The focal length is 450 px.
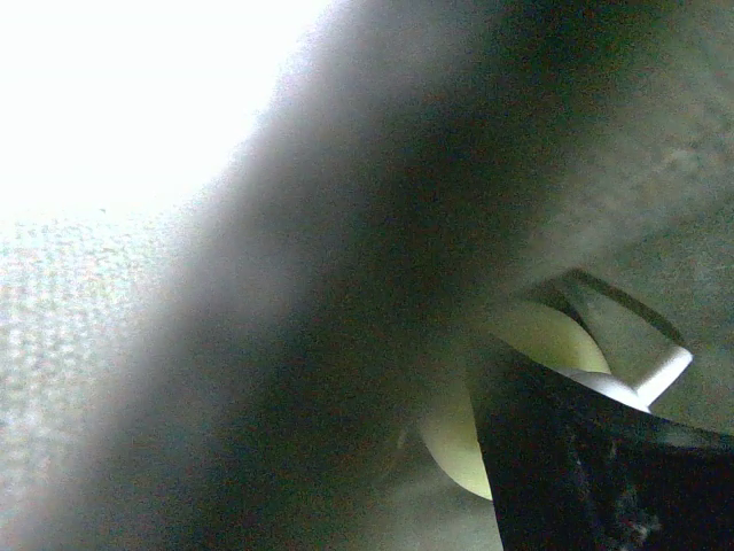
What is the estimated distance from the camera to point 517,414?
101mm

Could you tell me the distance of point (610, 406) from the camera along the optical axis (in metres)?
0.083

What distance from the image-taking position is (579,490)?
0.236 ft

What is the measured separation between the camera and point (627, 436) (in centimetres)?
6.5

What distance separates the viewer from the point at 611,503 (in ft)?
0.206

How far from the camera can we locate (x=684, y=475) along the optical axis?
0.049 metres

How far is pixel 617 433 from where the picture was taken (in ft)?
0.220

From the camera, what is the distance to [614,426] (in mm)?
71

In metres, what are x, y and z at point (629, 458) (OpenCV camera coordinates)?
(0.035, 0.024, 0.059)

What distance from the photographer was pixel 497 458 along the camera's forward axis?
114mm
